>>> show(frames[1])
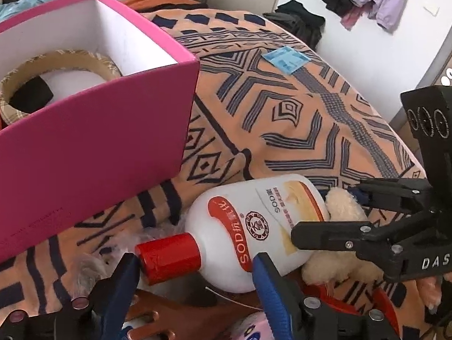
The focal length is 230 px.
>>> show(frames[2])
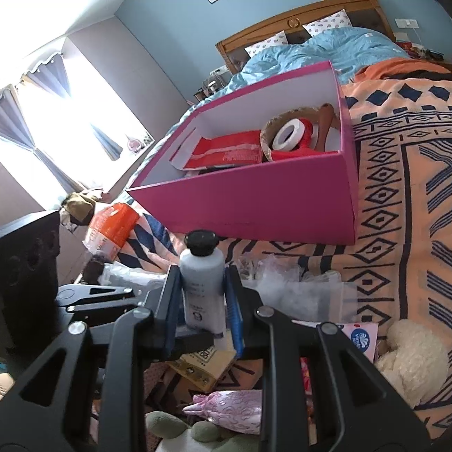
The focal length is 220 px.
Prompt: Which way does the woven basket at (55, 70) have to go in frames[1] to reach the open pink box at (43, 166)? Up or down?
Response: Down

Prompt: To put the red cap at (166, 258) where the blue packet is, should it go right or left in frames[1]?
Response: Right

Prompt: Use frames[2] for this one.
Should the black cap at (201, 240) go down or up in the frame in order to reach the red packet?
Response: Up

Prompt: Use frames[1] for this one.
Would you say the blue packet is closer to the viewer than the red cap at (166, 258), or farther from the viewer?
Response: Farther

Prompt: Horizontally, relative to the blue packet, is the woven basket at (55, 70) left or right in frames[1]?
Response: Left

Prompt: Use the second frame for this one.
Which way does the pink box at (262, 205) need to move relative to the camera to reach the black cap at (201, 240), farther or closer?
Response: Closer

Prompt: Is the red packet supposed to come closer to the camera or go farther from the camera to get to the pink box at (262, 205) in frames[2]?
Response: Closer

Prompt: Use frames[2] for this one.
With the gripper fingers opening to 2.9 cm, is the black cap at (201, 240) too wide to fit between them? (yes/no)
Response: No

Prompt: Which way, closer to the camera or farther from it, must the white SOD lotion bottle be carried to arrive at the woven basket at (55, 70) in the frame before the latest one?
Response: Farther

